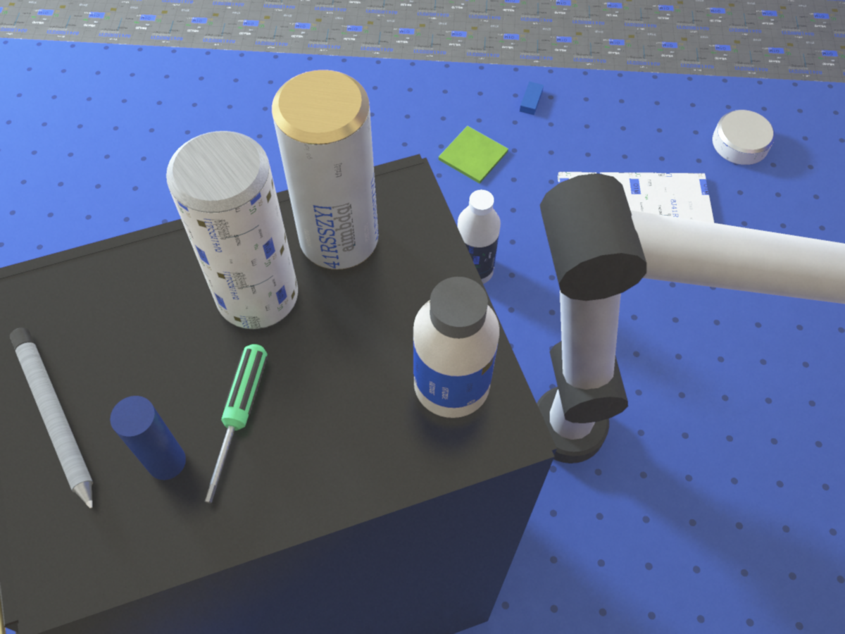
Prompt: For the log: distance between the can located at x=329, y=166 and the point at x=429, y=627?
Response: Approximately 577 mm

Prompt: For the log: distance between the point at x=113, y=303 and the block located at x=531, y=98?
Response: Approximately 941 mm

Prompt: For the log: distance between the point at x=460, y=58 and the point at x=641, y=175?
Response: Approximately 1281 mm

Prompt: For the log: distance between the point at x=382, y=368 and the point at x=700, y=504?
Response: Approximately 667 mm

